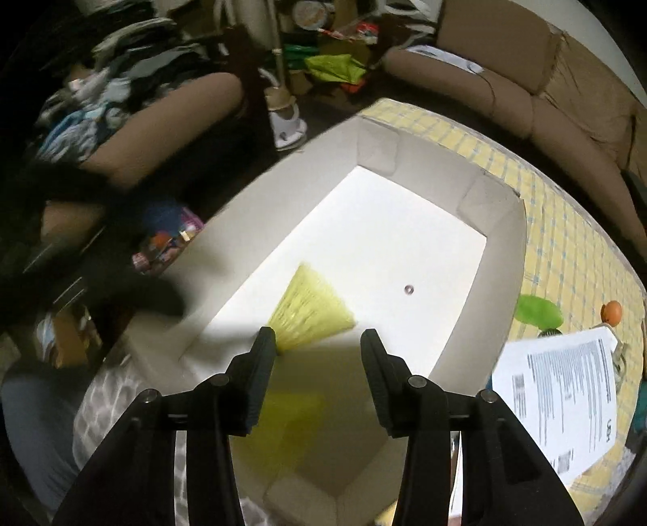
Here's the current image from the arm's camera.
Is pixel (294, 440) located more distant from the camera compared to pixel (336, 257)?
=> No.
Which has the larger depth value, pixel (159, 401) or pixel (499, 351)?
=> Farther: pixel (499, 351)
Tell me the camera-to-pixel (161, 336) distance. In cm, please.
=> Looks like 15.9 cm.
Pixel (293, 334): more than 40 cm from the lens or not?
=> No.
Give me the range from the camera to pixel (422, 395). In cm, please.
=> Estimated at 6.6 cm.
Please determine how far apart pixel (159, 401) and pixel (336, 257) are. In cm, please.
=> Estimated: 17.1 cm.
